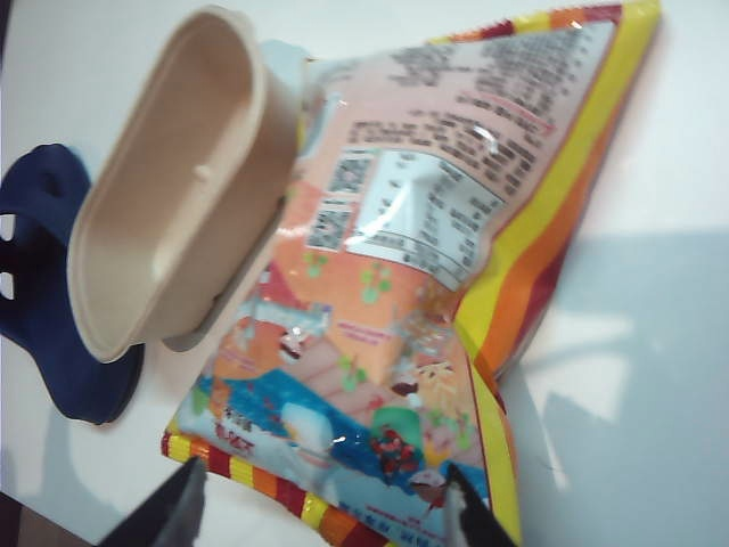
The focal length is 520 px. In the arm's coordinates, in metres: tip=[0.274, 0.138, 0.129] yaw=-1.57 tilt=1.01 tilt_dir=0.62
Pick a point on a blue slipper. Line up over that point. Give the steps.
Blue slipper: pixel (43, 188)
Going straight down, the gripper lands at: (463, 452)
Offset right in the picture: about -0.365 m
Offset up in the picture: about 0.156 m
Picture right, in the arm's axes = (cos(yaw), sin(yaw)) = (cos(-1.57), sin(-1.57)) = (0.001, -1.000)
Picture up, in the arm's axes = (-sin(yaw), cos(yaw)) = (1.000, 0.001)
Move = offset right * picture right + offset up * picture up = -0.365 * (0.001, -1.000) + 0.156 * (1.000, 0.001) = (0.156, 0.365) m
Goal = tip + move = (0.274, 0.138) + (0.156, 0.365) = (0.430, 0.503) m
Distance to move = sqrt(0.156^2 + 0.365^2) = 0.397 m
Lined up before moving (within 0.02 m)? 0.397 >= 0.02, so no
